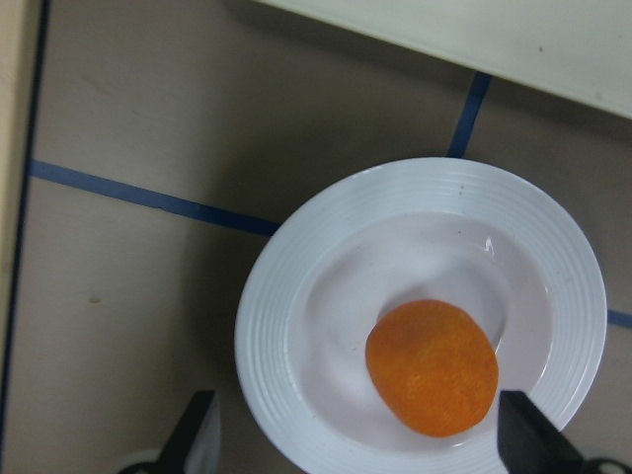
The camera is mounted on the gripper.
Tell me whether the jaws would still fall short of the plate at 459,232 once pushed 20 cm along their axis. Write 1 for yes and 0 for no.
0
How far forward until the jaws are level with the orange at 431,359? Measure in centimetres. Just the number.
7.4
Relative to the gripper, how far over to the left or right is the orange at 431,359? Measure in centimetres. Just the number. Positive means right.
4.5
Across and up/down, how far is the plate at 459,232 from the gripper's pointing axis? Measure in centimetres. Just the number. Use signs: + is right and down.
6.9, -4.9
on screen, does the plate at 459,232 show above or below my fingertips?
above
